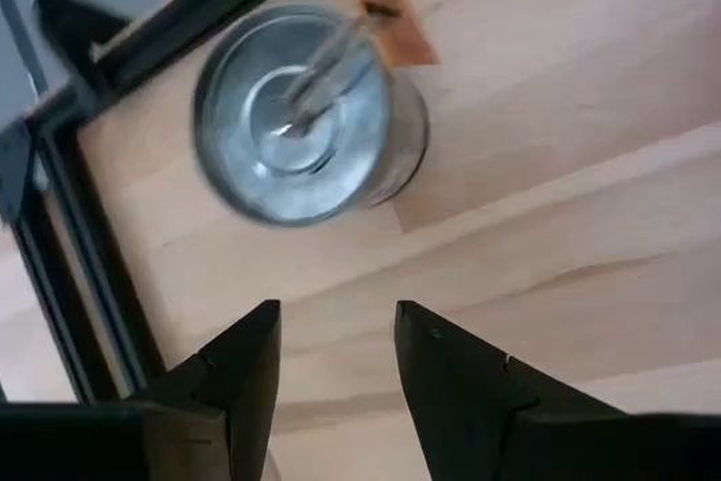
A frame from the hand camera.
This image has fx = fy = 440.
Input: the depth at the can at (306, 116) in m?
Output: 0.162 meters.
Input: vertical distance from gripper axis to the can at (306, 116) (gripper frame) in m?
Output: 0.044 meters up.
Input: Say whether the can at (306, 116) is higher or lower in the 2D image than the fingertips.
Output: Higher.
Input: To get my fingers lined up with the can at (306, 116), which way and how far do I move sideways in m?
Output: 0.007 meters left.
